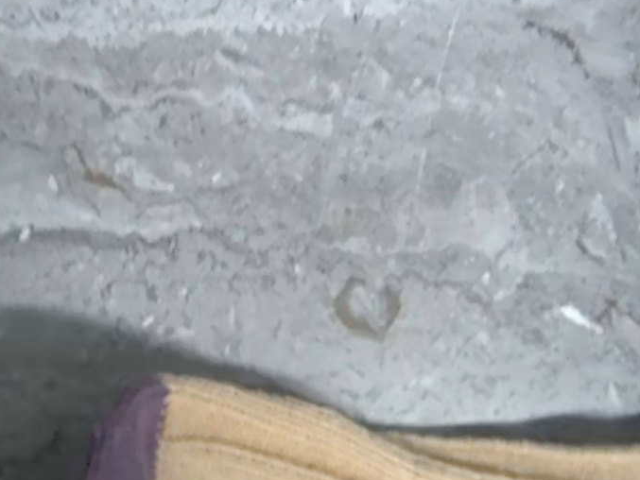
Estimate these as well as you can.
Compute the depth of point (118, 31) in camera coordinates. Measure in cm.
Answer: 11.4 centimeters
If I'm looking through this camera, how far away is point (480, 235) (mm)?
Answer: 148 millimeters
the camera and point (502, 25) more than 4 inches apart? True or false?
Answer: true
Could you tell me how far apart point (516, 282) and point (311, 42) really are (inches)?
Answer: 2.5 inches
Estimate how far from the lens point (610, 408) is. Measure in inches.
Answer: 6.2 inches
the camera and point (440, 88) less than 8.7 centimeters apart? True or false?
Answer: false
